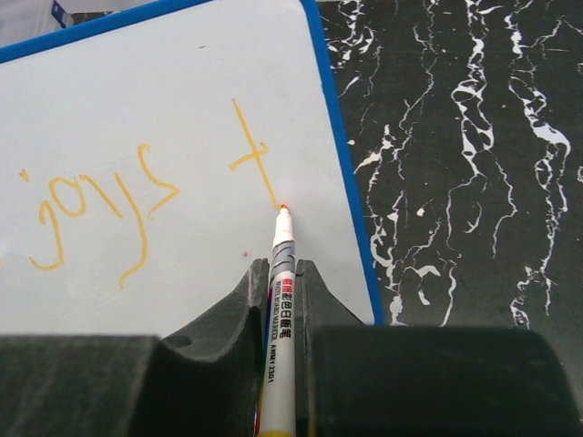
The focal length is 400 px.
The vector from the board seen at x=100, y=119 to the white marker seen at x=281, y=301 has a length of 14 cm.
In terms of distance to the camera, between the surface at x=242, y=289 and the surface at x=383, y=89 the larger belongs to the surface at x=383, y=89.
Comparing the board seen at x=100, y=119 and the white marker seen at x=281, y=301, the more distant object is the board.
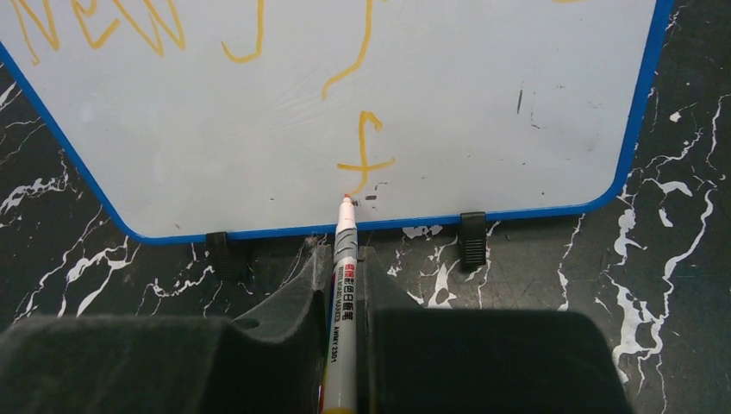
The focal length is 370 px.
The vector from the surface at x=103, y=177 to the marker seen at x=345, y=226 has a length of 15 cm.
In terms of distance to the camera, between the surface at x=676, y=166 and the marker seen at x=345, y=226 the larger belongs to the surface at x=676, y=166.
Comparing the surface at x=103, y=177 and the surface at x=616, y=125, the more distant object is the surface at x=103, y=177.
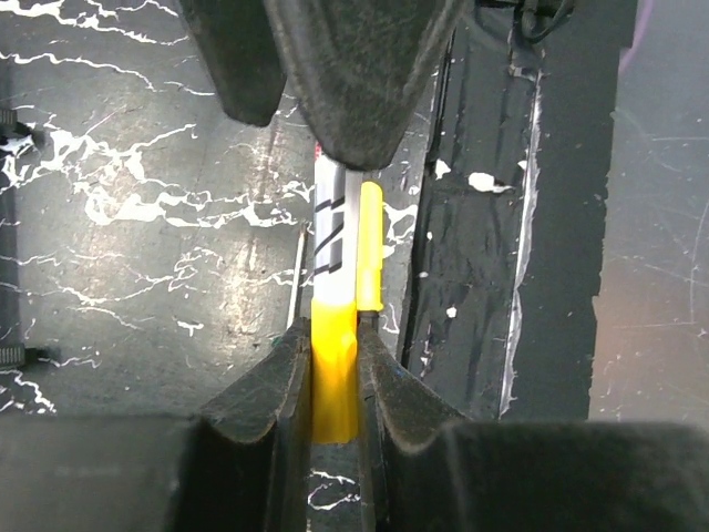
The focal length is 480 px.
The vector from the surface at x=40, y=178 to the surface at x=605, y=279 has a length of 38 cm.
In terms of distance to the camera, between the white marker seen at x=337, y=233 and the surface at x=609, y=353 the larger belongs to the surface at x=609, y=353.
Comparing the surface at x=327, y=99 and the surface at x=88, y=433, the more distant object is the surface at x=327, y=99.
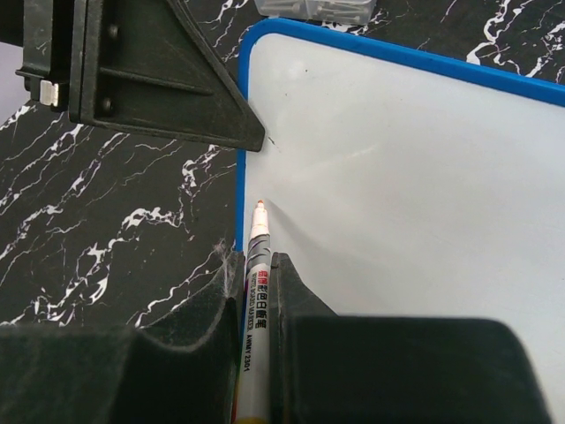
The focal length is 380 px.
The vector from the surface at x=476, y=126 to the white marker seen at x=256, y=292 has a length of 10 cm.
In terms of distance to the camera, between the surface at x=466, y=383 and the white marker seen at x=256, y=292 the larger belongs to the white marker seen at x=256, y=292.
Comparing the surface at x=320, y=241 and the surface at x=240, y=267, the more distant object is the surface at x=320, y=241.
